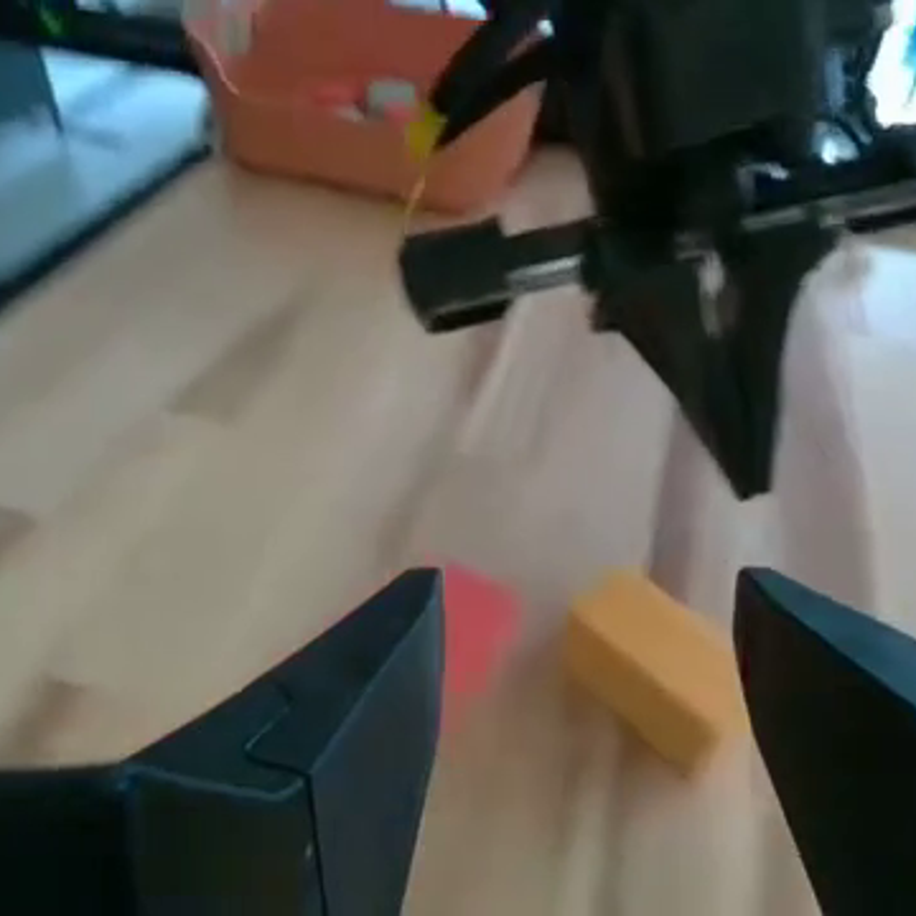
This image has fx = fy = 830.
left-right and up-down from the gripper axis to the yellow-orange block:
26mm right, 88mm down
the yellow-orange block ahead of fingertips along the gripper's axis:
122mm
